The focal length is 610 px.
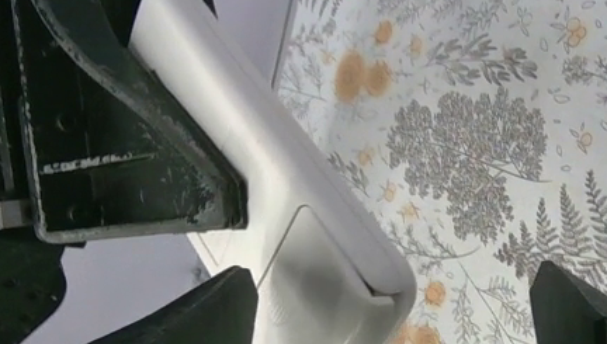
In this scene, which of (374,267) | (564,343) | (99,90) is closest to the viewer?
(564,343)

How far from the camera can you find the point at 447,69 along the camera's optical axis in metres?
0.443

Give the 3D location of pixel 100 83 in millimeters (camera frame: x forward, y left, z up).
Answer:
(189, 58, 26)

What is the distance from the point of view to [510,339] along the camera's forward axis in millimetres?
374

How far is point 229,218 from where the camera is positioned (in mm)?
162

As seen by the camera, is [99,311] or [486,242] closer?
[486,242]

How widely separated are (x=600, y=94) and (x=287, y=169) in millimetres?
256

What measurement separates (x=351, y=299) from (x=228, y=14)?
62.0 centimetres

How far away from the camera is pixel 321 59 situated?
1.930 ft

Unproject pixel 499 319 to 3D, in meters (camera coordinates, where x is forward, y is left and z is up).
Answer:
(0.383, -0.129, -0.097)

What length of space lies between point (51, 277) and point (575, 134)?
29.4cm

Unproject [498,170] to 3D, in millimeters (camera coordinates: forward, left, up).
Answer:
(395, -131, 1)

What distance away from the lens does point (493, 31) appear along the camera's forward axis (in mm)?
408

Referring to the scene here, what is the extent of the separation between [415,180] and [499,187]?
0.275 ft

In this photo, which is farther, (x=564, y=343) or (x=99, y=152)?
(x=99, y=152)

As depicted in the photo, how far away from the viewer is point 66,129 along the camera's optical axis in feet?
0.692

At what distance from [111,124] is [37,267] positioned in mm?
137

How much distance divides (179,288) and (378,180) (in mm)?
399

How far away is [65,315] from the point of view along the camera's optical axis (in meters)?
0.736

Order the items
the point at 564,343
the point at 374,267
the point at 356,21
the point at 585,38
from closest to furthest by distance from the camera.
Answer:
the point at 564,343
the point at 374,267
the point at 585,38
the point at 356,21

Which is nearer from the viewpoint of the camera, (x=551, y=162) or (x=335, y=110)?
(x=551, y=162)

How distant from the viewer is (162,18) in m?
0.193

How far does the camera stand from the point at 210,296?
0.398 feet
